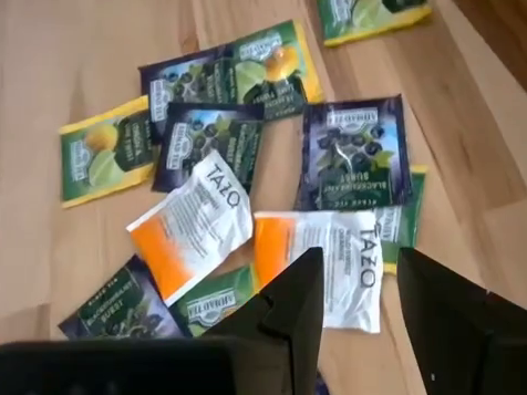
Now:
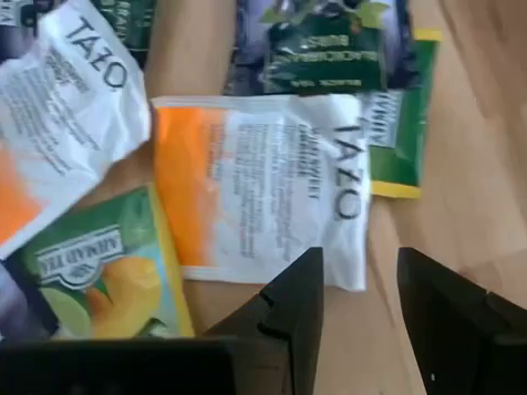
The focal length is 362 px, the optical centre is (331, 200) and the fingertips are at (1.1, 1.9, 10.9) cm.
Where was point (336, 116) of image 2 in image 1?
[361, 224]
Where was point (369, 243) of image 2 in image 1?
[382, 302]
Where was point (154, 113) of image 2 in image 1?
[254, 221]
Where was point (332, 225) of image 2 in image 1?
[358, 290]
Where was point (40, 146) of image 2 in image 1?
[192, 241]
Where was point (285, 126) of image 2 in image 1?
[330, 230]
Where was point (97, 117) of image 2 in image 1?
[224, 224]
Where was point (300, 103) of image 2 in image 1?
[340, 216]
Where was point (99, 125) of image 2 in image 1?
[224, 229]
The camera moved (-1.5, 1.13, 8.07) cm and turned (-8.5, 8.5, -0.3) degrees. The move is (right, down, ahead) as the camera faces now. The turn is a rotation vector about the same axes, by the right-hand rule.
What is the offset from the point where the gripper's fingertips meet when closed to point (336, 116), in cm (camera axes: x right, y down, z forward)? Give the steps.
Same point in image 1: (361, 224)
Lens distortion: small
Without the rotation = (361, 224) rotated by (8.5, -8.5, 0.3) degrees = (307, 170)
Parallax in y = 170 - 116 = 54 px
Pixels from centre = 170 - 200 = -30 px
Depth = (focal length * move down - pixels from centre * move ahead) / parallax = (362 * 1.13 - (-30) * 8.07) / 54 = (409.06 - (-242.1)) / 54 = 651.16 / 54 = 12.1 cm
Right of the camera = (x - centre x) * depth / focal length = (336 - 331) * 12.1 / 362 = 0.2 cm
Down from the camera = (y - centre y) * depth / focal length = (116 - 200) * 12.1 / 362 = -2.8 cm
Offset = (right, down, depth) - fingertips = (0.2, -2.8, 12.1) - (1.1, 1.9, 10.9) = (-0.9, -4.7, 1.2) cm
Between the fingers? no
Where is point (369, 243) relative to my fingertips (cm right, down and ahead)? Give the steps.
Same point in image 1: (382, 302)
Lens distortion: small
Without the rotation = (382, 302) rotated by (8.5, -8.5, 0.3) degrees = (327, 245)
Parallax in x = 327 - 369 = -42 px
Pixels from centre = 327 - 331 = -4 px
Depth = (focal length * move right - pixels from centre * move ahead) / parallax = (362 * (-1.5) - (-4) * 8.07) / (-42) = (-543 - (-32.28)) / (-42) = -510.72 / (-42) = 12.2 cm
Right of the camera = (x - centre x) * depth / focal length = (369 - 331) * 12.2 / 362 = 1.3 cm
Down from the camera = (y - centre y) * depth / focal length = (243 - 200) * 12.2 / 362 = 1.4 cm
Offset = (right, down, depth) - fingertips = (1.3, 1.4, 12.2) - (1.1, 1.9, 10.9) = (0.2, -0.5, 1.3) cm
Between the fingers? maybe
